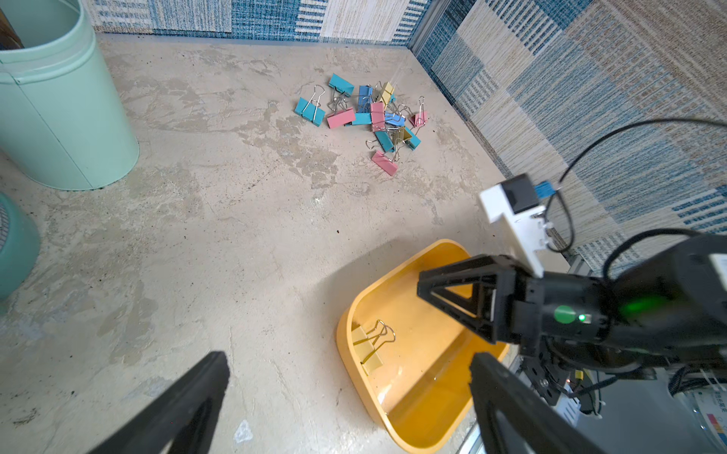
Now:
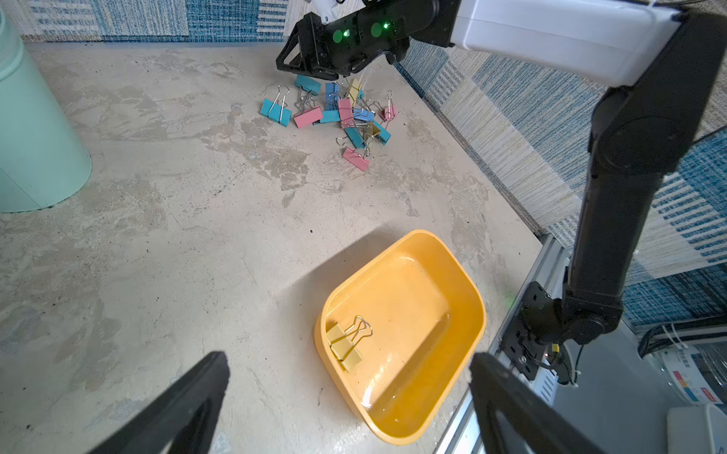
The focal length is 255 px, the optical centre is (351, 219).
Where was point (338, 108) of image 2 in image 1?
[370, 111]
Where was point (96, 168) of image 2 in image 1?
[142, 154]
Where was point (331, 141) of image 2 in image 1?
[361, 144]
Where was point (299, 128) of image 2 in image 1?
[331, 128]
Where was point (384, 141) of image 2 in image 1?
[413, 147]
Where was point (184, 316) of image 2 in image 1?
[215, 303]
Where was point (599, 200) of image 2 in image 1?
moved
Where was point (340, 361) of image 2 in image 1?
[361, 363]
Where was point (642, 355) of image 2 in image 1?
[673, 393]
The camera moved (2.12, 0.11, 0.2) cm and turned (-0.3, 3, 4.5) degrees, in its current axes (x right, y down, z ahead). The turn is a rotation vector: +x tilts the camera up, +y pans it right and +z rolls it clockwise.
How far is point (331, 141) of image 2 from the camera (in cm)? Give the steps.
In image 1: (361, 144)
Lens distortion: small
Corrected for the turn = (361, 144) rotated by (0.3, -3, -4.5) degrees = (342, 143)
Parallax in x = 342 − 331 = 11 px
Pixels from centre = 342 − 351 = -9 px
Depth = (focal length × move right − pixels from centre × move ahead) ÷ parallax = (255 × 2.12 − (-9) × 0.2) ÷ 11 = (540.6 − (-1.8)) ÷ 11 = 542.4 ÷ 11 = 49.3 cm
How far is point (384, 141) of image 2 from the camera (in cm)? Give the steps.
In image 1: (413, 147)
Lens distortion: small
Corrected for the turn = (413, 147) rotated by (0.3, -3, -4.5) degrees = (393, 142)
Parallax in x = 393 − 384 = 9 px, too small to triangulate
Depth by eye ≈ 55.0 cm
